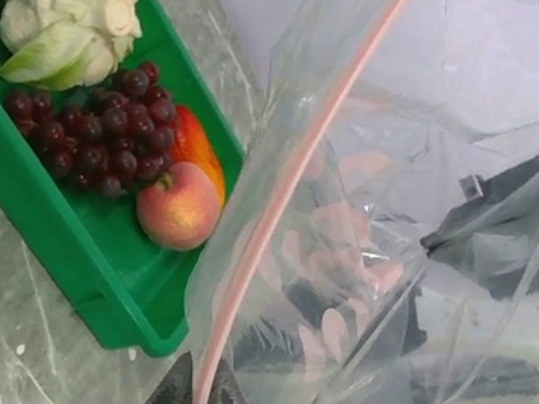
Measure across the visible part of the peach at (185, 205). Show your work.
Real span ≈ 6.9 cm
Opposite edges: (149, 235), (212, 184)
Span in the image = √((212 − 149)² + (235 − 184)²) = 81 px
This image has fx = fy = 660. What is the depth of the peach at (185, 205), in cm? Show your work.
Depth = focal length × real span / span in the image = 660 × 6.9 / 81 = 56.2 cm
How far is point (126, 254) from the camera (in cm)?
55.4
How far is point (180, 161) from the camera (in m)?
0.575
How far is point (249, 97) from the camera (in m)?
0.796
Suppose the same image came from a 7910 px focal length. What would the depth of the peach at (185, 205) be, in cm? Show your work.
Depth = focal length × real span / span in the image = 7910 × 6.9 / 81 = 673.8 cm
